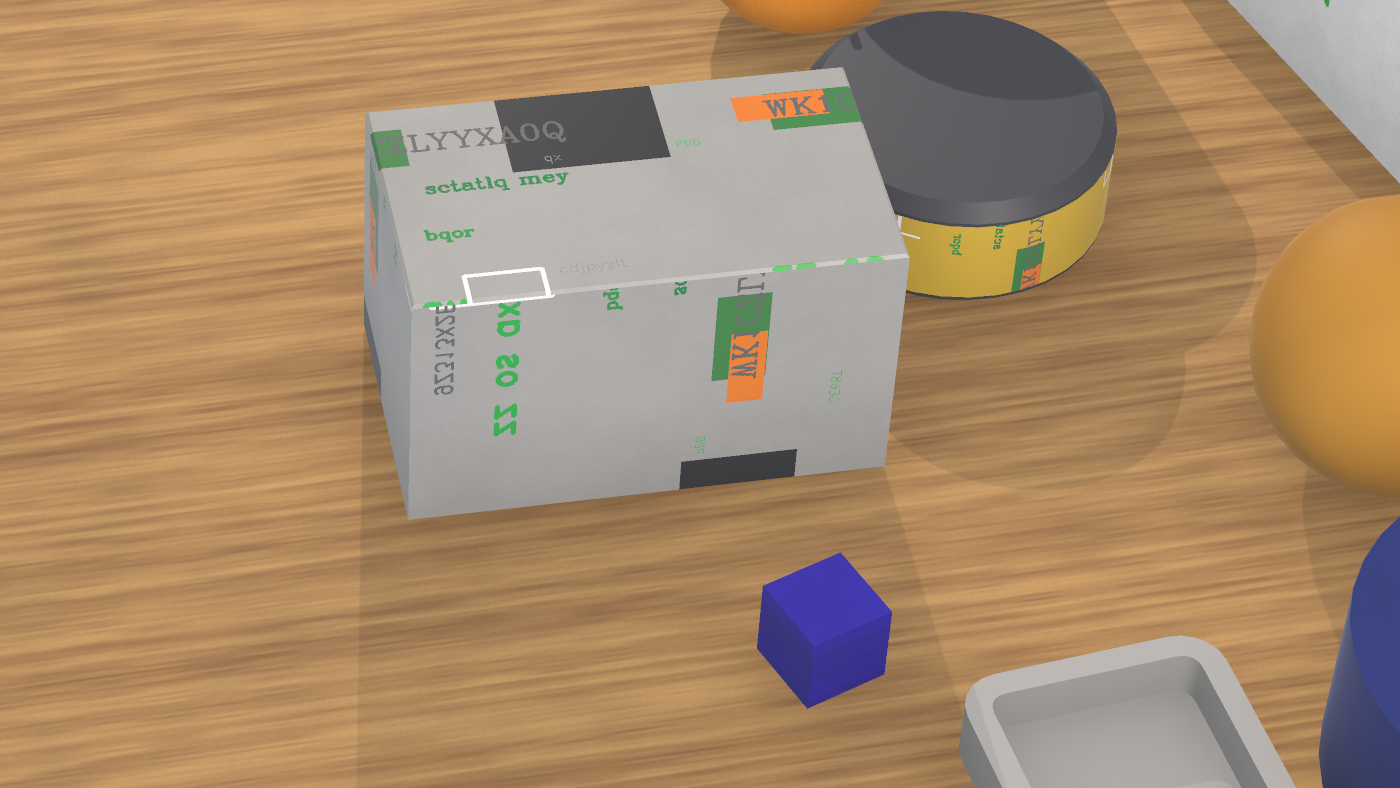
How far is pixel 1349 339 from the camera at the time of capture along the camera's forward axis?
3.669 feet

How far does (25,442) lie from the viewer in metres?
1.151

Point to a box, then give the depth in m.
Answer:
[630,291], 1.098 m

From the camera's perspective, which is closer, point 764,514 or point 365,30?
point 764,514

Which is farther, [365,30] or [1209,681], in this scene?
[365,30]

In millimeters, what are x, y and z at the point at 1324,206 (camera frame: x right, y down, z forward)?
(170, -51, 1242)

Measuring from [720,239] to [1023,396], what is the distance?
11.4 cm

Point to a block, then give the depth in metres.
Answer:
[824, 630], 1.090 metres

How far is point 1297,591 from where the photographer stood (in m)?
1.139

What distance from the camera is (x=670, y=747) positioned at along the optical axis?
3.581 feet

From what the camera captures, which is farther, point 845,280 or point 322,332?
point 322,332

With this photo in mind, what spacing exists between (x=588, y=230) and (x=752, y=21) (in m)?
0.174

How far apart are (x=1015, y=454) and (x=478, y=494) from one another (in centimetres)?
14.0

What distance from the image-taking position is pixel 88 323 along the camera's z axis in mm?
1183

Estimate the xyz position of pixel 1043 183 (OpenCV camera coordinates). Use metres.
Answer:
(0.090, -0.055, 1.190)

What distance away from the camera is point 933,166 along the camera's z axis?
3.911ft

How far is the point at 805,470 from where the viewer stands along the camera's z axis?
1156mm

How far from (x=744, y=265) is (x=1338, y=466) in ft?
0.524

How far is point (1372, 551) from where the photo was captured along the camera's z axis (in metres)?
1.084
